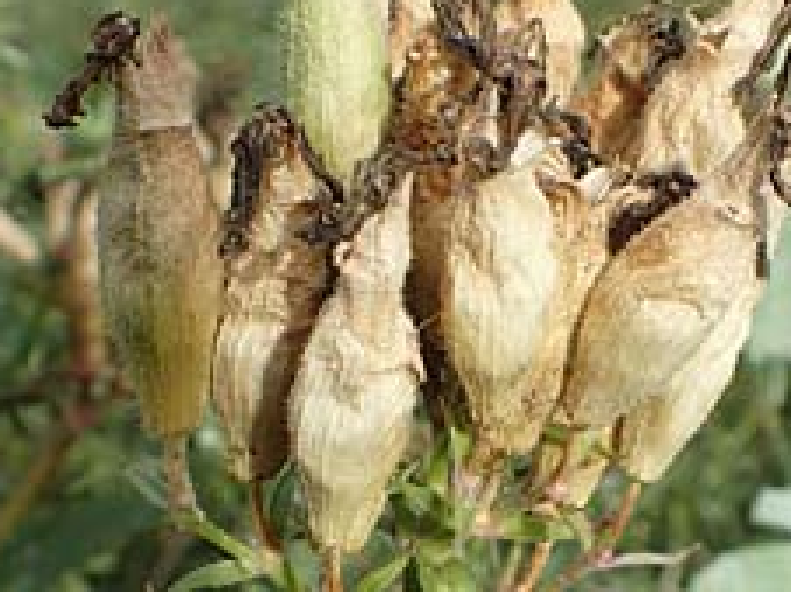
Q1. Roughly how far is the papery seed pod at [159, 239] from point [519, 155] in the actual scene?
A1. 0.7 inches

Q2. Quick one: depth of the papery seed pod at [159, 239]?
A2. 6.3 inches

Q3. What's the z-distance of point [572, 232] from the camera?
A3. 6.2 inches

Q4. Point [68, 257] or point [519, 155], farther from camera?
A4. point [68, 257]

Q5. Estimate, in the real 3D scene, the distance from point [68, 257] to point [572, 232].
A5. 2.8 inches

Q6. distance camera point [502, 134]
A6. 6.1 inches

